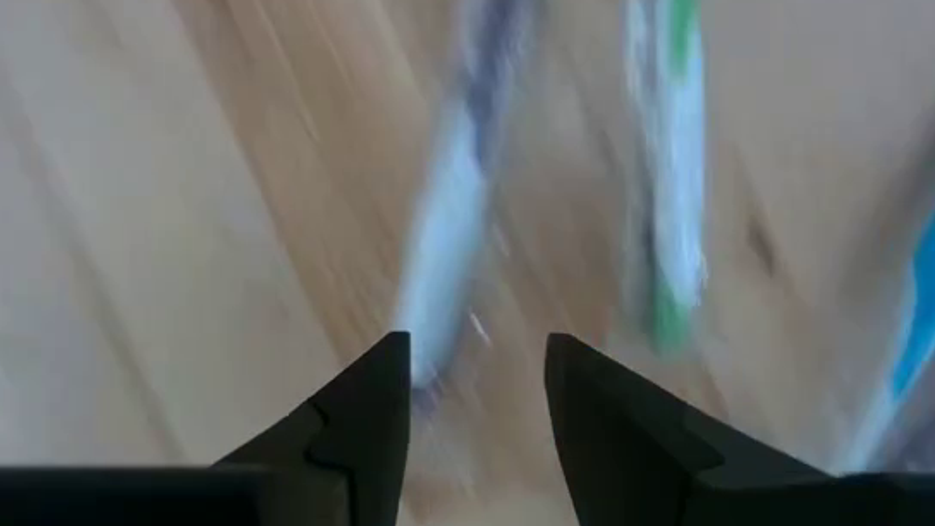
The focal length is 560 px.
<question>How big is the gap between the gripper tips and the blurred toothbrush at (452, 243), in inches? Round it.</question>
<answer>~1 inch.</answer>
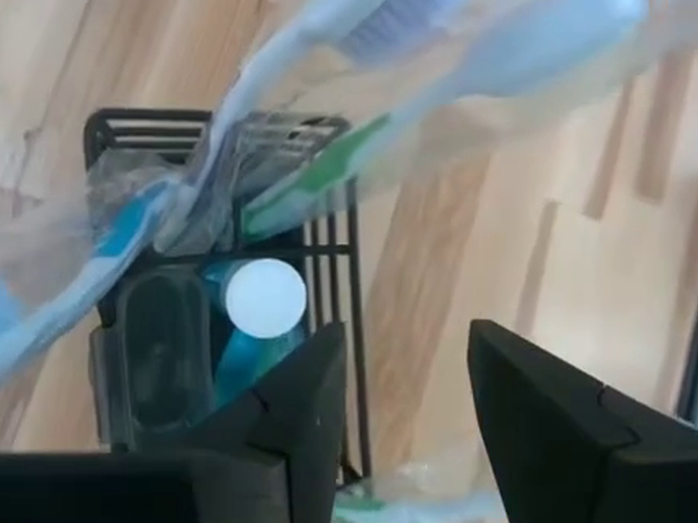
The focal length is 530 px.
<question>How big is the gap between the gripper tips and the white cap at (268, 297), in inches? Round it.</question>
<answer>~2 inches.</answer>
